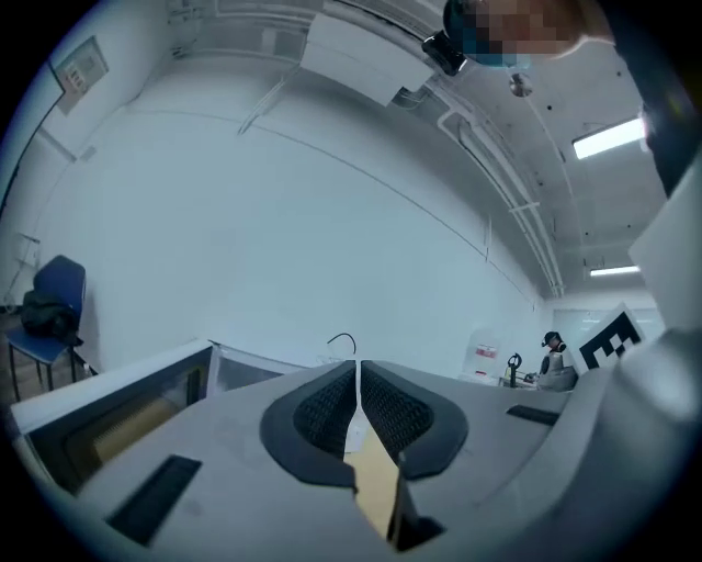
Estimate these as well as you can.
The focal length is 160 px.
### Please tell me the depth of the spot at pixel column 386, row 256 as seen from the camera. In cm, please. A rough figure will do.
107 cm

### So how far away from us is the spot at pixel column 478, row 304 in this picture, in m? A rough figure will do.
1.47 m

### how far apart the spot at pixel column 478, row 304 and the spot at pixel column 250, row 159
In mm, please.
2267 mm

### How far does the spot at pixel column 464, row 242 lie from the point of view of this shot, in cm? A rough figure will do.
145 cm

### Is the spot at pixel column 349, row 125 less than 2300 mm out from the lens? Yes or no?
Yes

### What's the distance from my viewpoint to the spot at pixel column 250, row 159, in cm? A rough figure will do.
77 cm

